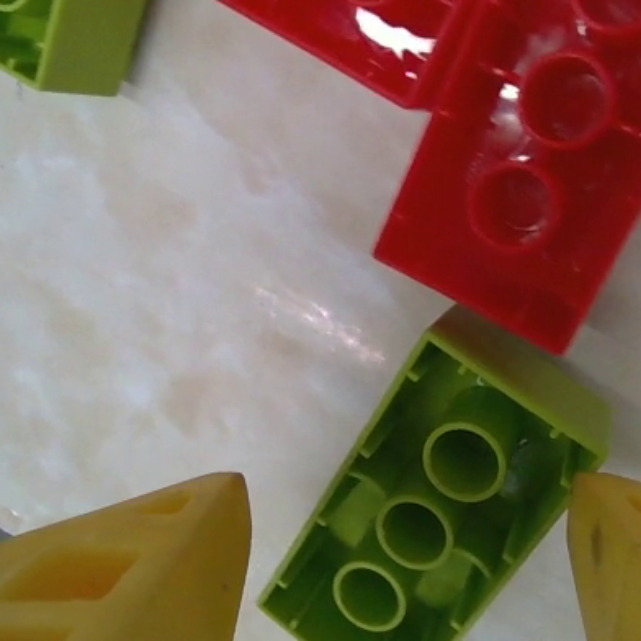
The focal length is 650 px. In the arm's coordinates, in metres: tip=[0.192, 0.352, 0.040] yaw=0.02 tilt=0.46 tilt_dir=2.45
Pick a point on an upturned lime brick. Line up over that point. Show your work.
Upturned lime brick: pixel (447, 493)
Spot straight below the gripper: (427, 479)
Offset right in the image: about 0.003 m
Offset up in the image: about -0.001 m
Image right, in the arm's axes = (cos(yaw), sin(yaw)) = (cos(0.02), sin(0.02)) = (1.000, 0.020)
Image up, in the arm's axes = (-sin(yaw), cos(yaw)) = (-0.020, 1.000)
Move = offset right * image right + offset up * image up = 0.003 * (1.000, 0.020) + (-0.001) * (-0.020, 1.000) = (0.003, -0.001) m
New position = tip + move = (0.192, 0.352) + (0.003, -0.001) = (0.195, 0.351) m
Distance to move = sqrt(0.003^2 + (-0.001)^2) = 0.003 m
Lined up before the move (within 0.02 m)? 0.003 < 0.02, so yes
